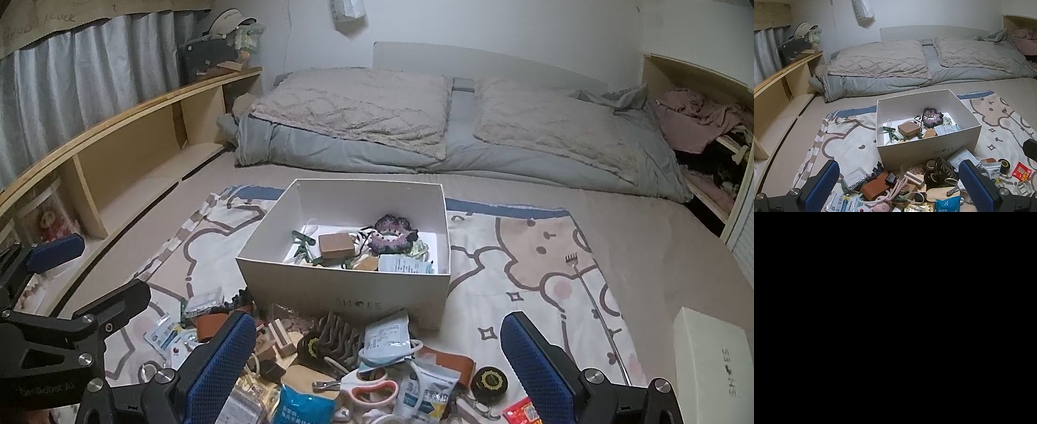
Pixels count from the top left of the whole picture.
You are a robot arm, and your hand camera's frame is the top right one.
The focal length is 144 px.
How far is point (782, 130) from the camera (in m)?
0.598
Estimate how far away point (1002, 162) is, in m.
0.350
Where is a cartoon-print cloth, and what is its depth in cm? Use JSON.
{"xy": [843, 145], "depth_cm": 52.9}
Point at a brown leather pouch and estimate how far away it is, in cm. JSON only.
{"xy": [876, 187], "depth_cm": 33.9}
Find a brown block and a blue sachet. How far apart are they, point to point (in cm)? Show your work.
Brown block: at (909, 129), depth ~ 53.1 cm
Blue sachet: at (947, 210), depth ~ 26.6 cm
Offset in the image plane ~ 18.6 cm
Depth offset = 53.1 - 26.6 = 26.5 cm
Distance = sqrt(offset in the image plane**2 + depth offset**2) = sqrt(18.6**2 + 26.5**2) = 32.4 cm
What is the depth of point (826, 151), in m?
0.491
